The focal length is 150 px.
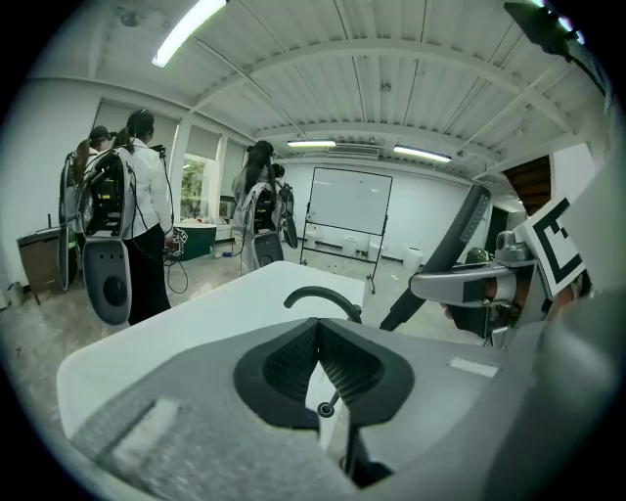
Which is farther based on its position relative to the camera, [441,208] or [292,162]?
[292,162]

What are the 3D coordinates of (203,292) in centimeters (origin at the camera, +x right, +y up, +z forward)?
(-127.6, -49.8, 143.0)

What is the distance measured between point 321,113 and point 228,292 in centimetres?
311.4

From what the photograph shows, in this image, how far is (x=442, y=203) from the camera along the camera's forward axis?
305.6 cm

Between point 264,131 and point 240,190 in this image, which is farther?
point 264,131

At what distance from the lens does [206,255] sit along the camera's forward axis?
2.31 metres

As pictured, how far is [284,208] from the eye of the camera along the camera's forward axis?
1684mm

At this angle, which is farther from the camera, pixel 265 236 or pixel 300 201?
pixel 300 201

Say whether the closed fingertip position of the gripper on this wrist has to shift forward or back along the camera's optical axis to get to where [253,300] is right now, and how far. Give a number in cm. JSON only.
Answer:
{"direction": "forward", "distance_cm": 63.9}

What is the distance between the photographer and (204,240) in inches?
87.36

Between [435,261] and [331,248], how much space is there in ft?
13.28

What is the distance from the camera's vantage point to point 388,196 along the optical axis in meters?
1.93

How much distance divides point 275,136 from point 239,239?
9.766 ft

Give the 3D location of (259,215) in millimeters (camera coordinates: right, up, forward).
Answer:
(-476, 283, 1207)

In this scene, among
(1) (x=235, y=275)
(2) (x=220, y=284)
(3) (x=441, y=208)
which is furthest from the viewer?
(3) (x=441, y=208)

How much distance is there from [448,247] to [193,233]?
281.1cm

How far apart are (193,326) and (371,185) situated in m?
2.35

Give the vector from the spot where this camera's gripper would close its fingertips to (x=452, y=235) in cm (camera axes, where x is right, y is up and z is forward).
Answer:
(14.2, 6.8, 1.8)

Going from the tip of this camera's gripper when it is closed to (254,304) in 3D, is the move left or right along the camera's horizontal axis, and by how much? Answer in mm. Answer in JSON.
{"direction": "left", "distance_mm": 330}

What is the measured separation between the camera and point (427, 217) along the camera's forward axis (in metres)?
3.25

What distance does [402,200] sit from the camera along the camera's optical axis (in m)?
3.40

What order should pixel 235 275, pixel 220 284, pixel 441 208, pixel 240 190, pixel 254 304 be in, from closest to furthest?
pixel 254 304 → pixel 240 190 → pixel 220 284 → pixel 235 275 → pixel 441 208

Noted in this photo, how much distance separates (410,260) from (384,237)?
0.89 meters

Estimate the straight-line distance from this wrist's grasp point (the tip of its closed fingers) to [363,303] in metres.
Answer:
1.82

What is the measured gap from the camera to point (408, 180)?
3267 millimetres

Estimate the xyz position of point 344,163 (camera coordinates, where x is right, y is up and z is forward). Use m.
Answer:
(0.777, 2.248, 3.571)

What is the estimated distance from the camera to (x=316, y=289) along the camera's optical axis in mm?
318
